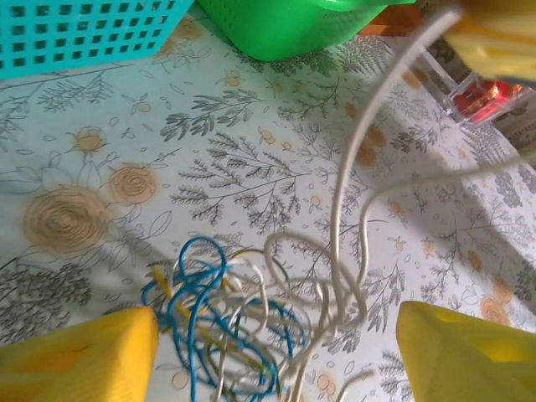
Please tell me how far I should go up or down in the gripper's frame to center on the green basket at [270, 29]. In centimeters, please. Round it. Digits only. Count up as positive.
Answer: +8
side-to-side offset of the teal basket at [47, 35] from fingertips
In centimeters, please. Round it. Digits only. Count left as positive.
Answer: +12
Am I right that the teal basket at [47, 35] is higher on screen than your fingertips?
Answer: yes
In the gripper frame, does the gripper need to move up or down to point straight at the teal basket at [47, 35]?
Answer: up
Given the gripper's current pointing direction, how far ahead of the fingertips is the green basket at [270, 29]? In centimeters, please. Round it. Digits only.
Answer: 24
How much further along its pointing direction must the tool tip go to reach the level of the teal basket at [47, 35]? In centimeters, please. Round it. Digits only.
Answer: 13
